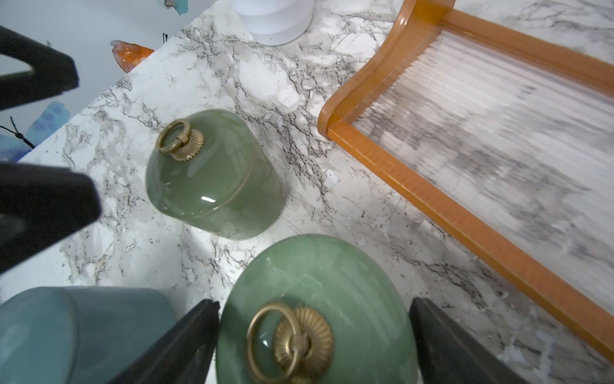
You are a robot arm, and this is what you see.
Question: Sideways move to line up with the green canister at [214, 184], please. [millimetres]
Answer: 52 millimetres to the left, more or less.

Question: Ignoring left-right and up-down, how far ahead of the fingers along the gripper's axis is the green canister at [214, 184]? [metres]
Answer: Close to 0.042 metres.

